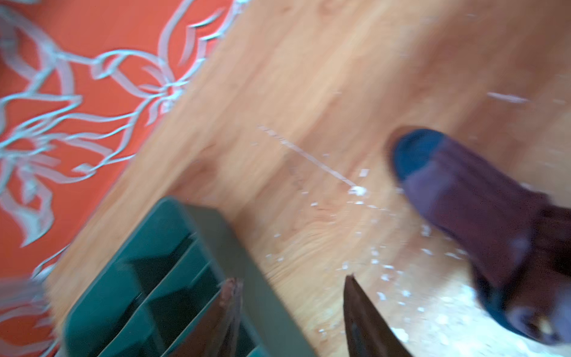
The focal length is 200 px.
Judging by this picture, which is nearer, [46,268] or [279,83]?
[279,83]

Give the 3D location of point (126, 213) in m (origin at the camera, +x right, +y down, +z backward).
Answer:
(-0.305, 0.061, -0.397)

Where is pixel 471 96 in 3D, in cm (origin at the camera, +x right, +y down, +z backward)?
(20.5, -8.4, -21.7)

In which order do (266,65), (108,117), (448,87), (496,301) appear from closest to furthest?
(496,301)
(448,87)
(266,65)
(108,117)

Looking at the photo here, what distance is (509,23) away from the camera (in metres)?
0.21

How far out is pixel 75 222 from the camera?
1.477 ft

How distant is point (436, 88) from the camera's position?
0.761 feet

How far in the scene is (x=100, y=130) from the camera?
376 millimetres

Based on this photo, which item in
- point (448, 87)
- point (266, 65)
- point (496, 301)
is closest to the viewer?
point (496, 301)

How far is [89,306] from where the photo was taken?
0.28 m

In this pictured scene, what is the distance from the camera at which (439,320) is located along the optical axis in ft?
0.65

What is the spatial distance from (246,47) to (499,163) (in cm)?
38.2

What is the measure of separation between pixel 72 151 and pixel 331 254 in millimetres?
471

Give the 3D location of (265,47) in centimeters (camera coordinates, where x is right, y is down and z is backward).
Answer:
(-3.4, -20.9, -34.0)

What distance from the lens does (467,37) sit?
22.8cm

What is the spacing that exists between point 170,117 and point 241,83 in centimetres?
16.3

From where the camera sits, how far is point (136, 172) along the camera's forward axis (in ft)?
1.33

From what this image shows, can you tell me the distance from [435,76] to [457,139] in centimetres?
7.6

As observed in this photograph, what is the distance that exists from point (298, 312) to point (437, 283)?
0.15 m

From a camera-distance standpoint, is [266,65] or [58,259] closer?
[266,65]

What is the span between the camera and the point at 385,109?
250 mm

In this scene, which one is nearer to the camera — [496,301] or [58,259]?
[496,301]

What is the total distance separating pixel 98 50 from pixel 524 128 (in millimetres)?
551
